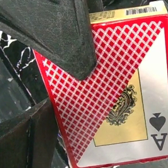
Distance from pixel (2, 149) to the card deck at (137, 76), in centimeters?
Approximately 6.5 cm
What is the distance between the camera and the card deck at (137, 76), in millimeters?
Approximately 116 mm
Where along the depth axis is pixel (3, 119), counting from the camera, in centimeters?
Approximately 38.7 cm
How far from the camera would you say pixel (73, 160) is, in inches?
Approximately 5.8 in
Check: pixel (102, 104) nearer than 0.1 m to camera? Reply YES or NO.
NO
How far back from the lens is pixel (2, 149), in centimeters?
Approximately 8.4 cm
